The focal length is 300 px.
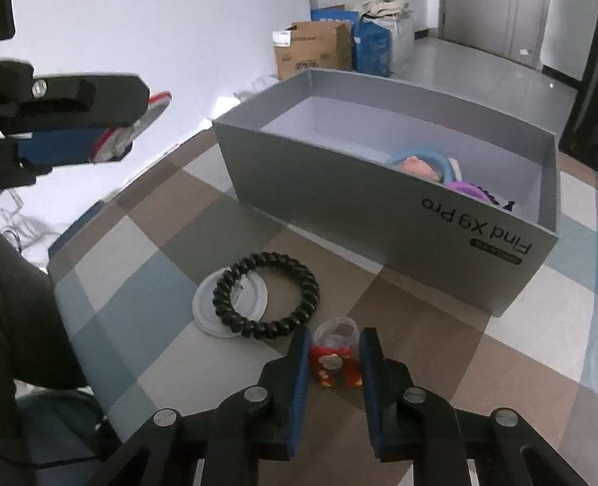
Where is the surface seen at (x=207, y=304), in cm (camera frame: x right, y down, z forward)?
(-4.9, 3.2, 15.5)

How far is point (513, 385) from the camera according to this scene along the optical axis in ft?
0.330

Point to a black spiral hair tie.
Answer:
[266,295]

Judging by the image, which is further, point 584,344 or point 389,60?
point 389,60

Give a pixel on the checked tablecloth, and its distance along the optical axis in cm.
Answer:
[549, 358], 10.2 cm

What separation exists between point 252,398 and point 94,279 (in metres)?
0.175

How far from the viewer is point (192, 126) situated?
100.7 cm

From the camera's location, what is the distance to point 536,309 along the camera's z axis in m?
0.120

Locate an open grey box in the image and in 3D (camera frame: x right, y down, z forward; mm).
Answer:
(377, 202), at (34, -18, 126)

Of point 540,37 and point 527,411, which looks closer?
point 527,411

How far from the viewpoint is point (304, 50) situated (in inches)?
37.56

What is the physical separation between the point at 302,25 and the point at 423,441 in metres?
1.303

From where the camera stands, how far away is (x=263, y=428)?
67mm

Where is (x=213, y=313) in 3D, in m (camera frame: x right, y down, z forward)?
(-0.045, 0.036, 0.150)

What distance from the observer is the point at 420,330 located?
0.423 feet

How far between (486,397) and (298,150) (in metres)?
0.141

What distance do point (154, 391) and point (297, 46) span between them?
1146mm

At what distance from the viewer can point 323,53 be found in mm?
939

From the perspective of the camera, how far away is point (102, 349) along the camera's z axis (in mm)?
146

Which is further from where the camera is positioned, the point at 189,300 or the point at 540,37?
the point at 540,37

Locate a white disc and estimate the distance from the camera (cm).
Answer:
(207,306), 15.4 cm
